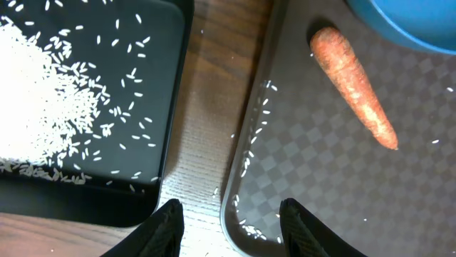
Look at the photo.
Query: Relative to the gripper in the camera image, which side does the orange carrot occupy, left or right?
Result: right
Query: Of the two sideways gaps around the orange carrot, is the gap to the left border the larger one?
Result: yes
